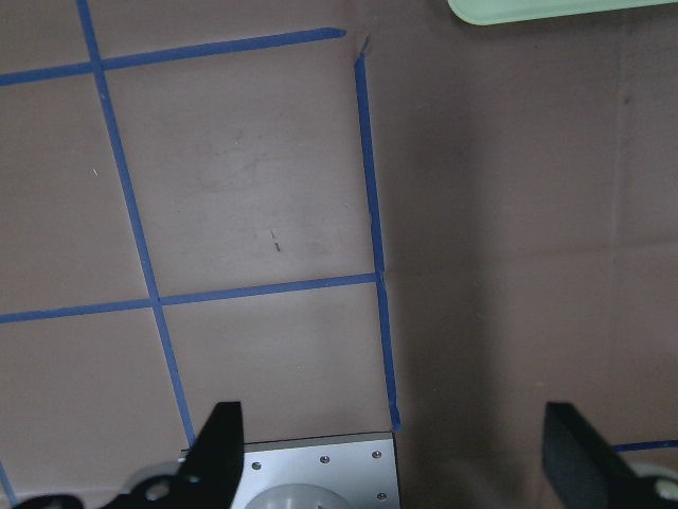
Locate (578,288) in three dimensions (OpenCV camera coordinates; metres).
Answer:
(0.243, 0.037, 0.521)

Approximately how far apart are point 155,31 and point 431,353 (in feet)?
1.379

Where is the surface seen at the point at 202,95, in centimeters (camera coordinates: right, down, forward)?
(-13.5, -14.7, 46.0)

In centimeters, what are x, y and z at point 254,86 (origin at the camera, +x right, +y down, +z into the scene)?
(-8.6, -15.5, 45.8)

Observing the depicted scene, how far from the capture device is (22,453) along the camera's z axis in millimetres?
596

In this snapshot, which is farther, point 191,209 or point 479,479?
point 479,479

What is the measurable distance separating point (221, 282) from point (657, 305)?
463mm

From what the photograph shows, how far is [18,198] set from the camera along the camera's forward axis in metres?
0.494

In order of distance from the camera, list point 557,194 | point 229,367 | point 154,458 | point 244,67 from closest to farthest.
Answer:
1. point 244,67
2. point 557,194
3. point 229,367
4. point 154,458

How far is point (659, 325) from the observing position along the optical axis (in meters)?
0.533

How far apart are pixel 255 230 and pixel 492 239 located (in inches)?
9.45

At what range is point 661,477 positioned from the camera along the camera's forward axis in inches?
3.98

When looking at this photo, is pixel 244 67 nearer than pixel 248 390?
Yes

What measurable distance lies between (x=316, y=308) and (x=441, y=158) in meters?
0.201

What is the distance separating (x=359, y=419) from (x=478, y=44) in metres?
0.414

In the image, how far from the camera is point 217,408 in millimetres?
138

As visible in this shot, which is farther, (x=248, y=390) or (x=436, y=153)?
(x=248, y=390)

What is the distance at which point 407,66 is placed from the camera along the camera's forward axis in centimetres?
45.2

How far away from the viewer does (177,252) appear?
20.12 inches

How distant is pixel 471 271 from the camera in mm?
515

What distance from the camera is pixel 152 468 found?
600 mm

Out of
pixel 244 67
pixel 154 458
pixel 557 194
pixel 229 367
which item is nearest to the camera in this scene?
pixel 244 67

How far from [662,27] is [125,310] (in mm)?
591
